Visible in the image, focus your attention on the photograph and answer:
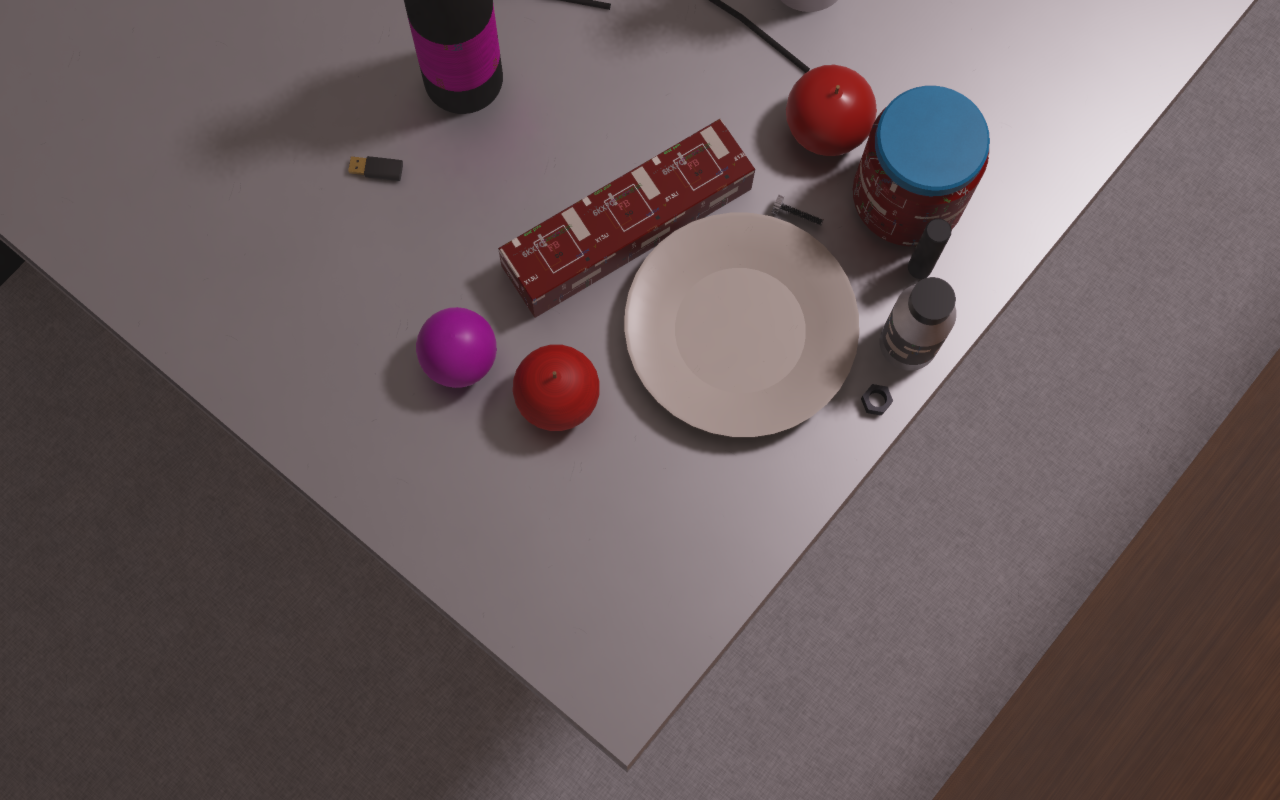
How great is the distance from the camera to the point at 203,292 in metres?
1.290

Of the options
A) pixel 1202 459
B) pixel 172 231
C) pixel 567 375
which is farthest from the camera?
pixel 1202 459

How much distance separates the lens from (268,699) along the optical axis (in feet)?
6.923

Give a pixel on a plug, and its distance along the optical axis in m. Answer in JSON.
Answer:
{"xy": [376, 167], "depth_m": 1.308}

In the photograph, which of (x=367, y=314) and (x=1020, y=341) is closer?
(x=367, y=314)

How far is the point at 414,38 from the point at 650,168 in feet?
0.622

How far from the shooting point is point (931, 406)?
2.214 meters

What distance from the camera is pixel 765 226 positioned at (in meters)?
1.289

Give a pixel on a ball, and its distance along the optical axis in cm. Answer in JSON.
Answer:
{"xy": [456, 347], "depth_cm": 122.4}

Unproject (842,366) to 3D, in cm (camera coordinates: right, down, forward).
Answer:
(14.4, -2.4, 126.2)

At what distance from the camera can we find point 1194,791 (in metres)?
1.057

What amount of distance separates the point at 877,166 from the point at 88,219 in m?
0.575

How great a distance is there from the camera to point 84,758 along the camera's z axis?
2.089 metres

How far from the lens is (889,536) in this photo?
2171mm

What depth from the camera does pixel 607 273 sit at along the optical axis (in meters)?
1.294

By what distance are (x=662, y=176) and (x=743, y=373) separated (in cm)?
15.3

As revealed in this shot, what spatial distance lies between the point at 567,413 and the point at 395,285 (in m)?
0.173

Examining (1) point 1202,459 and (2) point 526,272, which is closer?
(2) point 526,272

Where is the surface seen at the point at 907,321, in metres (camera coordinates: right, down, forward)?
(0.182, -0.053, 1.207)
